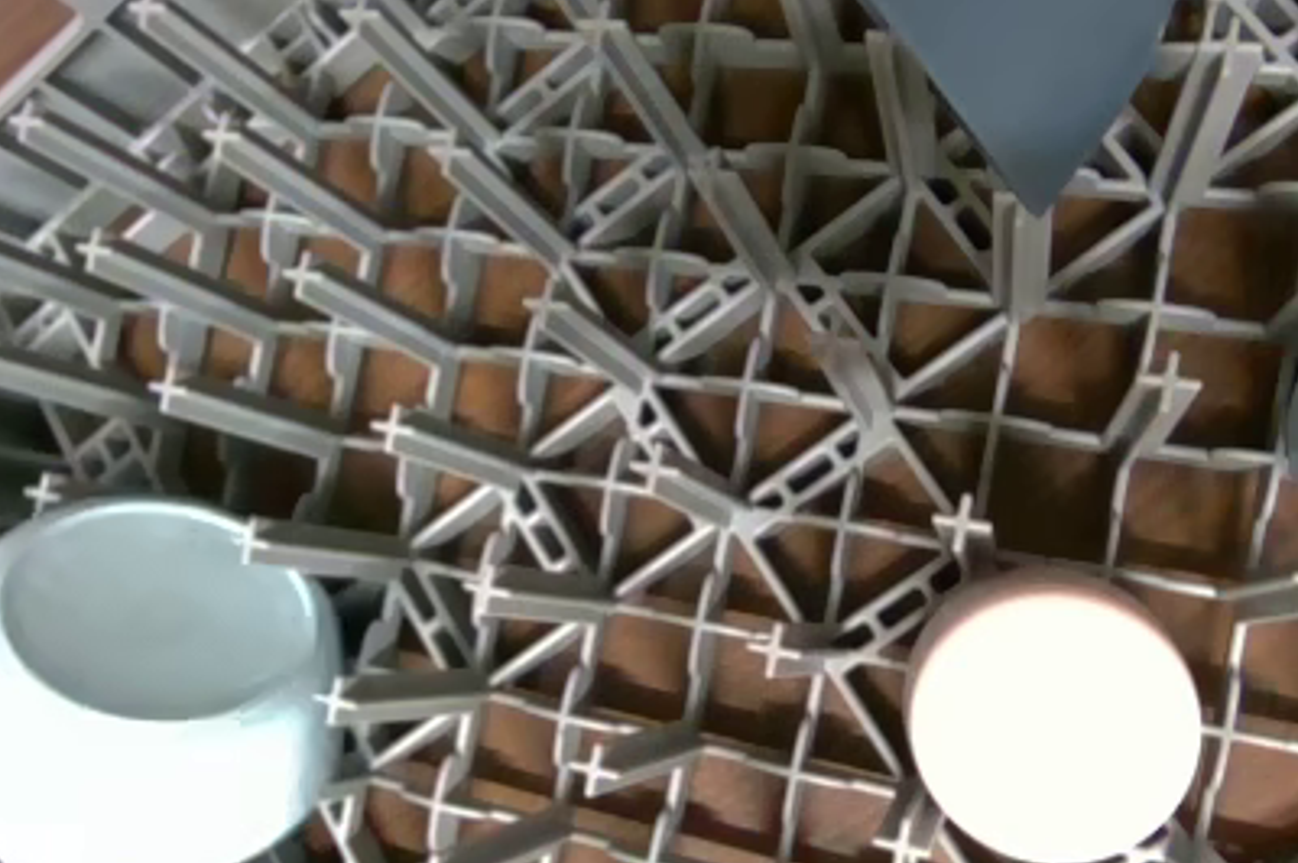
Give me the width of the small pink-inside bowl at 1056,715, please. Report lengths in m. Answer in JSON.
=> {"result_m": 0.056}
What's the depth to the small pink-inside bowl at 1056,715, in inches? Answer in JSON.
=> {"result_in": 8.4}
